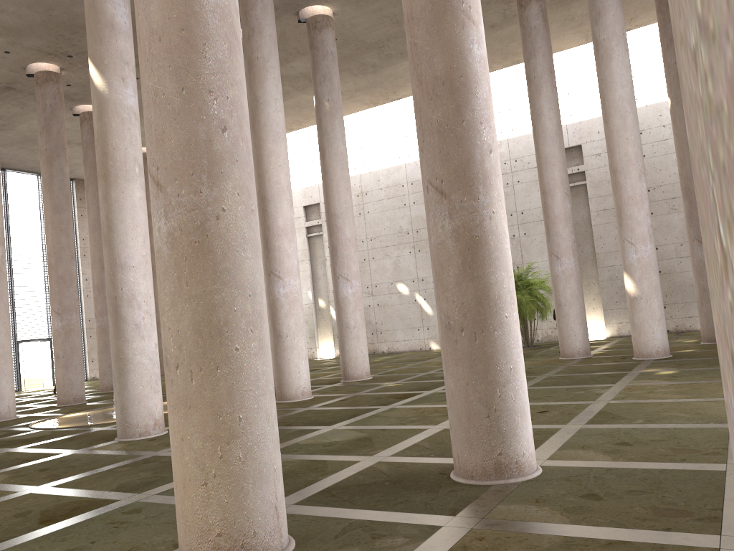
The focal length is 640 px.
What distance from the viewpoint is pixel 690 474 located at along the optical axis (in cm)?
552

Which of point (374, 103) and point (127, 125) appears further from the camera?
point (374, 103)

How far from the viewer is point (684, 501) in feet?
15.9

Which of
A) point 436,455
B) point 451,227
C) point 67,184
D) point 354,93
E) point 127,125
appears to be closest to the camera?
point 451,227

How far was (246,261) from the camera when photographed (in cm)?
467

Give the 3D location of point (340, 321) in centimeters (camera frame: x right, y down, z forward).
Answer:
(-72, 125, 1744)

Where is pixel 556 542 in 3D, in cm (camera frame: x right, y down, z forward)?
(128, 180, 429)

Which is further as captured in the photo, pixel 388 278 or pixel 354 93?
pixel 388 278

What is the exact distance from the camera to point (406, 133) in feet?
91.5

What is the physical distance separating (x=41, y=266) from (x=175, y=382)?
30164mm

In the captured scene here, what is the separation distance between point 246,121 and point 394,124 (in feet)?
78.9

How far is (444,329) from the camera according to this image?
20.3ft

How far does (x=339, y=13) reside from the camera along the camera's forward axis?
725 inches

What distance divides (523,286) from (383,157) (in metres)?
9.36

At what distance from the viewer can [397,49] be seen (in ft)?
69.9

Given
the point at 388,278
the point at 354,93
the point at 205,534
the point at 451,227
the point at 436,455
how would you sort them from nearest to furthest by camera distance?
1. the point at 205,534
2. the point at 451,227
3. the point at 436,455
4. the point at 354,93
5. the point at 388,278

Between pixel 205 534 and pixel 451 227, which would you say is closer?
pixel 205 534

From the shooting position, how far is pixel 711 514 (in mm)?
4506

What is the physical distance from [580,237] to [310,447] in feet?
60.7

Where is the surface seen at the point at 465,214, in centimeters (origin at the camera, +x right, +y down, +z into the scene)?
(94, -58, 605)

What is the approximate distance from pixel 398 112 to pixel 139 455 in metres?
22.0

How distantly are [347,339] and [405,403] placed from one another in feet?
18.6

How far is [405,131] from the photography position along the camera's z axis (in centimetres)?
2793
